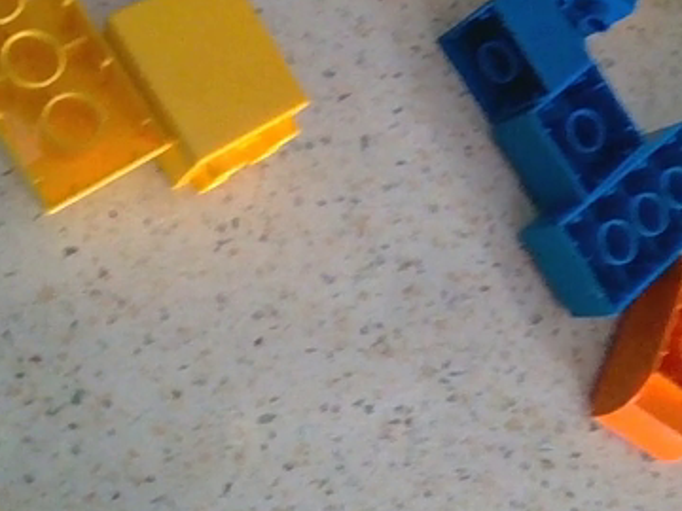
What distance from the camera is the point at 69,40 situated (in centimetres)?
16.7

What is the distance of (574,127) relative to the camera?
219 millimetres

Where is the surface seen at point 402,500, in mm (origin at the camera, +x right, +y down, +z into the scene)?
(17, 68, 207)

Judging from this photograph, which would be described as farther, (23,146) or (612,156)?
(612,156)

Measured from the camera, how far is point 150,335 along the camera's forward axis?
7.30 inches

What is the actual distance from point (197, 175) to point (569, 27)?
11.3cm

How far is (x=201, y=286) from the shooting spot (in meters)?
0.19

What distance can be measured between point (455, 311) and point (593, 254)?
4.4 centimetres

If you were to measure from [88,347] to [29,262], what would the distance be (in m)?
0.03

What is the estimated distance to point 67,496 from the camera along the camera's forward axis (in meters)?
0.17

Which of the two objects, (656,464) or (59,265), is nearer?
(59,265)

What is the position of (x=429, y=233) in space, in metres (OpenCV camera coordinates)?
(0.026, -0.007, 0.219)

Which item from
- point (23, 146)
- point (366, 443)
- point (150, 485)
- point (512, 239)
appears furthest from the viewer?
point (512, 239)

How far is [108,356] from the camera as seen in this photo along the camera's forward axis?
0.18 meters

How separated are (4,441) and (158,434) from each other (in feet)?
0.11

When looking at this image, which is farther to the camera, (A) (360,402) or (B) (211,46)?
(A) (360,402)

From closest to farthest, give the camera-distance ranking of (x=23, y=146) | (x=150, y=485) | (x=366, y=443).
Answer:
(x=23, y=146) < (x=150, y=485) < (x=366, y=443)

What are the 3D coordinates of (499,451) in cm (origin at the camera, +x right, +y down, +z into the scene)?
(4.7, 5.8, 22.0)

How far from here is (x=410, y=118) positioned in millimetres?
220

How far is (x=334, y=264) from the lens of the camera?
0.677 feet

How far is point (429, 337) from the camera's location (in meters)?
0.21

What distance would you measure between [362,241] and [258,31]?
6.7cm
